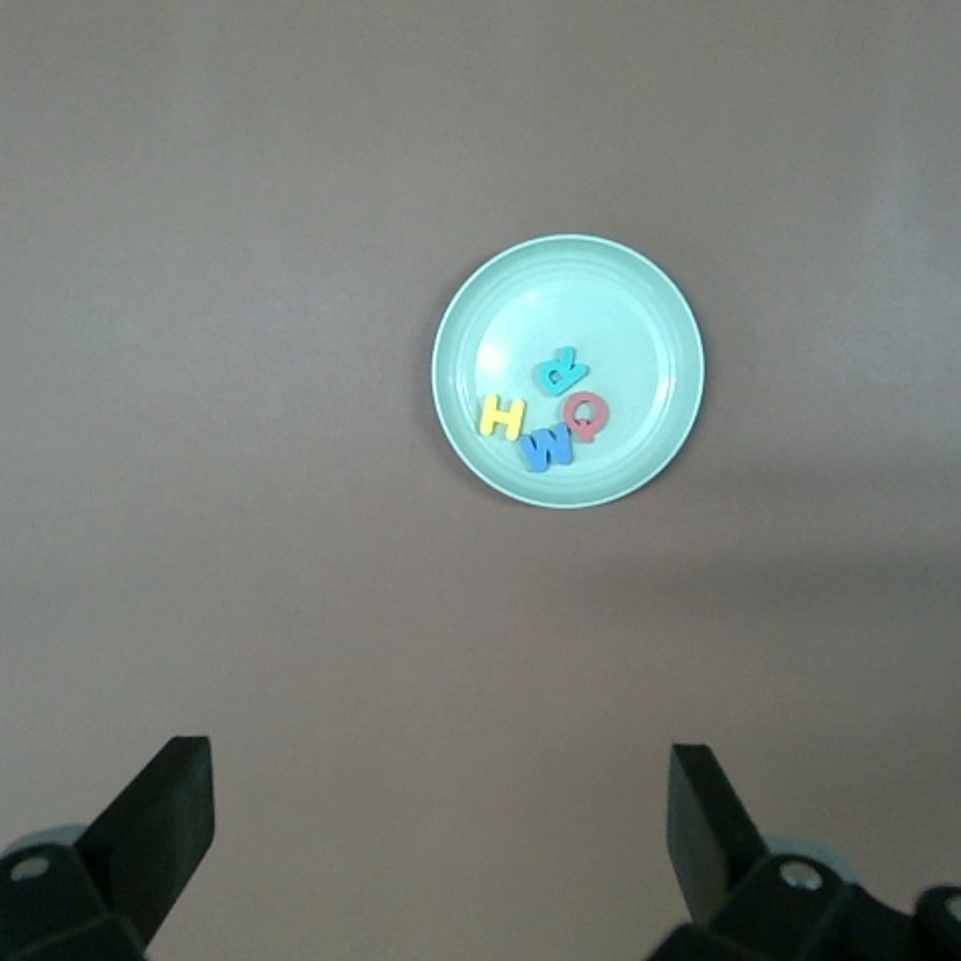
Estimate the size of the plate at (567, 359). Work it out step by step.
Actual size ≈ 19.9 cm
Edge pixels: (568, 235), (568, 507)
Size in the image = 507 - 235 = 272 px
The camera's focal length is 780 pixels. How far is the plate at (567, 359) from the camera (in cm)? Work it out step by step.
Depth = focal length · actual size / size in the image = 780 · 19.9 / 272 = 57.1 cm
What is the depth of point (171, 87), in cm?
58.3
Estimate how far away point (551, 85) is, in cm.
57.1
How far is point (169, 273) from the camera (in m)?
0.60
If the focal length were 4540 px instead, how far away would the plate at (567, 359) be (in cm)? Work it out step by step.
Depth = focal length · actual size / size in the image = 4540 · 19.9 / 272 = 332.2 cm
